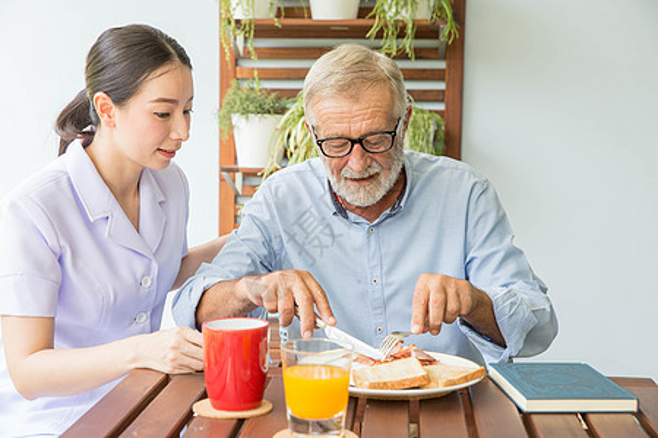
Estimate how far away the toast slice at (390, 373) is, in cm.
115.6
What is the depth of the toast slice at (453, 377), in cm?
119.3
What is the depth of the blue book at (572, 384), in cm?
116.4
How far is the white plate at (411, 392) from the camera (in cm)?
112.1
